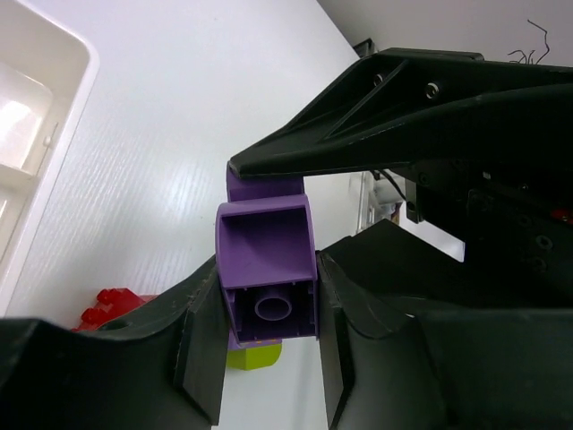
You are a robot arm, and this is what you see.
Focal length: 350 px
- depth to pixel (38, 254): 9 inches
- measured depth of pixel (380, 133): 5 inches
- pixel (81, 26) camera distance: 11 inches
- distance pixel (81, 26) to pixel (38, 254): 7 inches
